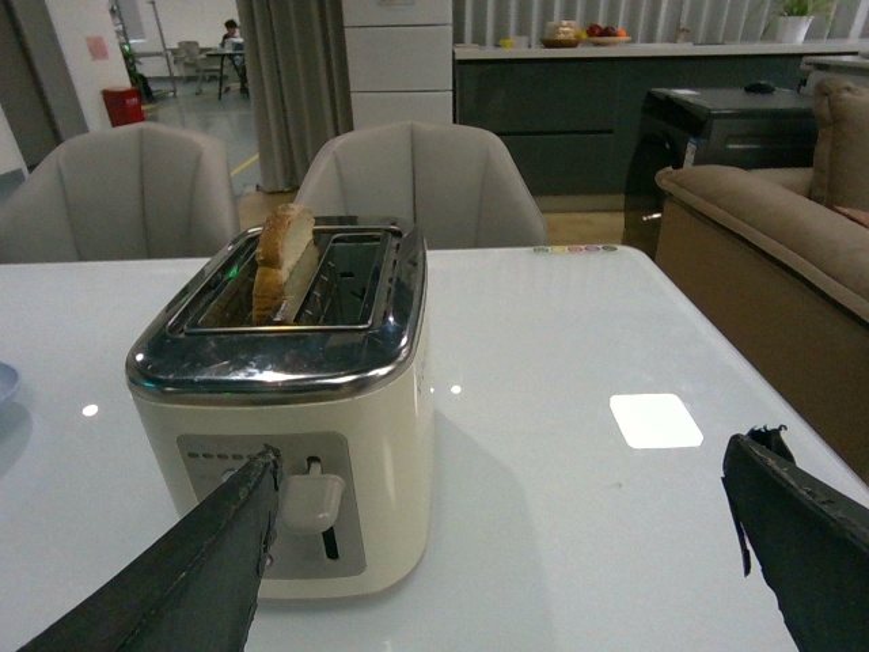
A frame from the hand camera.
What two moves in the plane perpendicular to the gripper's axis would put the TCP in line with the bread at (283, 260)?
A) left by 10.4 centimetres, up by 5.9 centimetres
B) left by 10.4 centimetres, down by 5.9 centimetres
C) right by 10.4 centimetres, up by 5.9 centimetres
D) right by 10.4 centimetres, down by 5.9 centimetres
B)
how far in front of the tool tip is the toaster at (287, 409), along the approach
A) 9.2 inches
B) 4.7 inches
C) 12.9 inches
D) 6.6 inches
B)
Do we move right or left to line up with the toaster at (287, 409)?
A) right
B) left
B)
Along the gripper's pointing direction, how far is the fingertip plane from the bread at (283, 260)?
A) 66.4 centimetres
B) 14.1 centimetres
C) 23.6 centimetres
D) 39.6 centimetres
C)
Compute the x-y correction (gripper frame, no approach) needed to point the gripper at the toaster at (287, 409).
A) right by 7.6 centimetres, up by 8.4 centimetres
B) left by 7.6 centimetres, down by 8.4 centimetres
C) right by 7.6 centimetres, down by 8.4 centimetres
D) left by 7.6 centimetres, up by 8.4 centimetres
B)
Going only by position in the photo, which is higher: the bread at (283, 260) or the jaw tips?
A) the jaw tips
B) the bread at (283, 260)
B)
